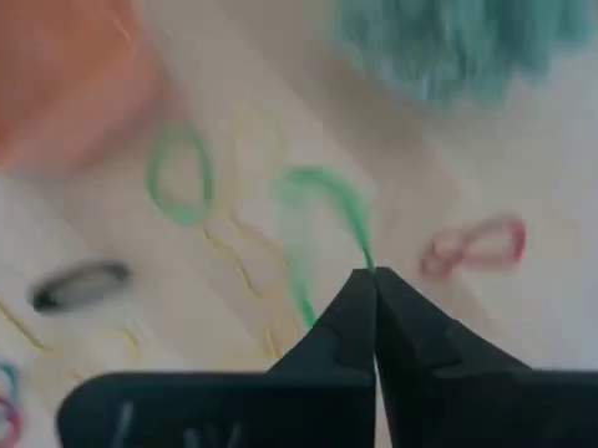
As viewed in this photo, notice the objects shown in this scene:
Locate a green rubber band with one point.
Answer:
[320,205]

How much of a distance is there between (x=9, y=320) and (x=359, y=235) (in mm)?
260

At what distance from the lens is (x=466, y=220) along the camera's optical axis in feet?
1.00

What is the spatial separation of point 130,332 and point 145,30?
226 millimetres

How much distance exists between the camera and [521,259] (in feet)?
0.99

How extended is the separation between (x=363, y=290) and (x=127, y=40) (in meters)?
0.30

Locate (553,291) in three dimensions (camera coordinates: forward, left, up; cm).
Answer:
(30.0, -19.7, -5.2)

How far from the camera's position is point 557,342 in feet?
0.98

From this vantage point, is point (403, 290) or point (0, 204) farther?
point (0, 204)

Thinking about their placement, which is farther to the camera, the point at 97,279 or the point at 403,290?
the point at 97,279

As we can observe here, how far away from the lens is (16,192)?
0.30 metres

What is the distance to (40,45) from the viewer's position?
1.014 feet

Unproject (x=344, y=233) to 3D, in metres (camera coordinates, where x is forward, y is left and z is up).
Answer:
(0.303, -0.035, -0.007)

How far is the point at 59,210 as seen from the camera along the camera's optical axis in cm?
30.4

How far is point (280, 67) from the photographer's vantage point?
0.31 metres

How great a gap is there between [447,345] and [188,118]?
0.28 meters

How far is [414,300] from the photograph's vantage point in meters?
0.09
